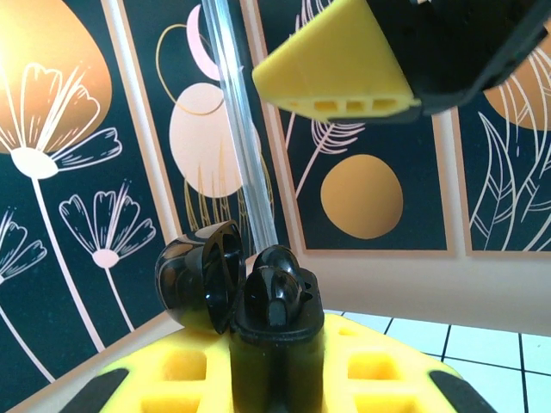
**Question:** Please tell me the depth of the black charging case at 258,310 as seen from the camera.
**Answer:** ~0.070 meters

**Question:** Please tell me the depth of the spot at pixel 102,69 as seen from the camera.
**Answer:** ~0.554 meters

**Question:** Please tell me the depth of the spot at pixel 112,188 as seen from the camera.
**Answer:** ~0.556 meters

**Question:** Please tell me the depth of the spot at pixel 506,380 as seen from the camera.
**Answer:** ~0.454 meters

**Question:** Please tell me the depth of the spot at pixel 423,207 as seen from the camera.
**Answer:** ~0.647 meters

